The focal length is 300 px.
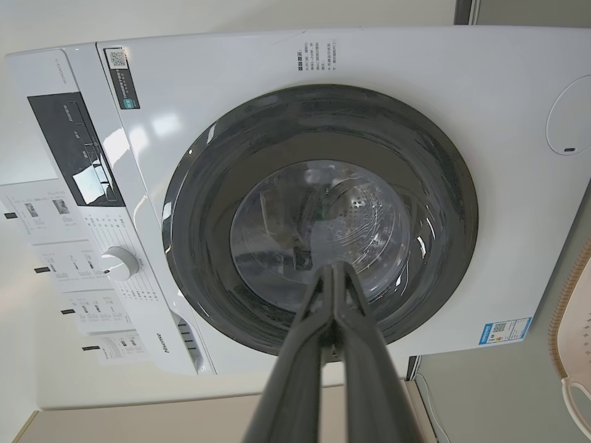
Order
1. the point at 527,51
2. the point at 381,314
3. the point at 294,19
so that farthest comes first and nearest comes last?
the point at 294,19, the point at 381,314, the point at 527,51

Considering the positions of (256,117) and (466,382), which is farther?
(466,382)

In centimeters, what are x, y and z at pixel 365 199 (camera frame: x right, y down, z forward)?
(11.8, -3.9, 50.7)

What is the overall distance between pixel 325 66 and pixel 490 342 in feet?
2.204

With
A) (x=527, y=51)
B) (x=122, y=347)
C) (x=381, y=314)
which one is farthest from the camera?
(x=122, y=347)

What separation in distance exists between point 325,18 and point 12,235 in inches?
54.30

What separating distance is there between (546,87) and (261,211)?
1.542 feet

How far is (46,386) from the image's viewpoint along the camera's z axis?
1571 millimetres

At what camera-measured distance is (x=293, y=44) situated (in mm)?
395

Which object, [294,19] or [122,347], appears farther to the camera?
[122,347]

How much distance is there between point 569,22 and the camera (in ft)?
1.678

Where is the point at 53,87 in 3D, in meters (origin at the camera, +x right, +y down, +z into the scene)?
(-0.325, -0.181, 0.448)

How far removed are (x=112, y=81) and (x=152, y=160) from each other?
0.107 meters

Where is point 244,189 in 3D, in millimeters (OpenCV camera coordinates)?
(-76, -48, 472)

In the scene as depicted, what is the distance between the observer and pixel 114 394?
5.262 feet

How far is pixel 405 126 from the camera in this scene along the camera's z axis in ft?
1.362

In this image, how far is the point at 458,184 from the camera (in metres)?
0.442

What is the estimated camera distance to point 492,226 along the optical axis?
1.639ft

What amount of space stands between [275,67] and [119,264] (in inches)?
16.16

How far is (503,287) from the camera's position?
561 mm

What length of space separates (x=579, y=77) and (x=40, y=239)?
166.8 cm

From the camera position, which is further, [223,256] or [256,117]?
[223,256]

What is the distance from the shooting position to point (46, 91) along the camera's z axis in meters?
0.453
